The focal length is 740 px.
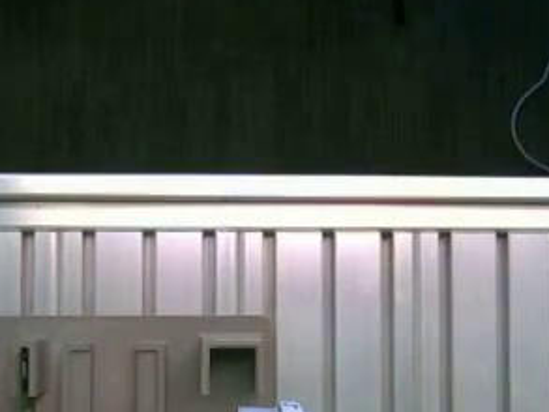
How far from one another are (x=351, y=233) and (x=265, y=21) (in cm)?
94.1

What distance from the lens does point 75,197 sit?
488 mm

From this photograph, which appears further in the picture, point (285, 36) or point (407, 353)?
point (285, 36)

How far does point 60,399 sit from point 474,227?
29.6cm

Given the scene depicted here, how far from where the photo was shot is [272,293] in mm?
493

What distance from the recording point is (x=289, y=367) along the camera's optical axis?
19.09 inches

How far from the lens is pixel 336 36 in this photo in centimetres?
138.1

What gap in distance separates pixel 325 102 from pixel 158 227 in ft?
2.995

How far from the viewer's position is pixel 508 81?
140.1 cm

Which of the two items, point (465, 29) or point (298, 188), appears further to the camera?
point (465, 29)

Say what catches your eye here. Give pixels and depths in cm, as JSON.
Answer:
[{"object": "dark floor", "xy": [220, 15], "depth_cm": 136.8}]

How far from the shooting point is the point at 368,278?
0.498m

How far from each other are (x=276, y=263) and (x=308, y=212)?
0.040m

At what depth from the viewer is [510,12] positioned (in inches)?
55.80

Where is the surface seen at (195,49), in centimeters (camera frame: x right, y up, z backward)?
(-14.1, 27.6, -135.6)

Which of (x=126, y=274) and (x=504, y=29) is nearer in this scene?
(x=126, y=274)

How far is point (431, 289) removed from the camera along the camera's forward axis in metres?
0.500

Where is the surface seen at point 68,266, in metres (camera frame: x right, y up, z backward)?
(-0.135, -0.040, -0.482)
